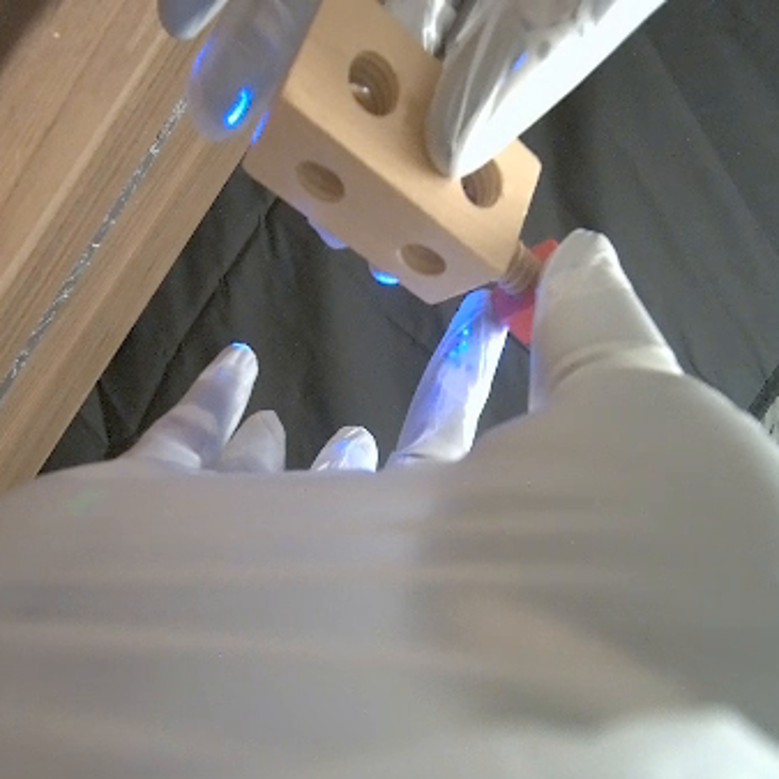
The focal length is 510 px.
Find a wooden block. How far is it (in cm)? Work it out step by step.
Position in the image: (337, 157)
Opposite edges: (292, 73), (519, 242)
Span in pixels = √((519 − 292)² + (242 − 73)²) = 283 px
Real span ≈ 5.6 cm
Depth = focal length × real span / span in pixels = 510 × 5.6 / 283 = 10.1 cm
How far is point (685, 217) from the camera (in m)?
0.742
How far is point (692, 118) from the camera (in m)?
0.720
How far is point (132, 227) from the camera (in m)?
0.372
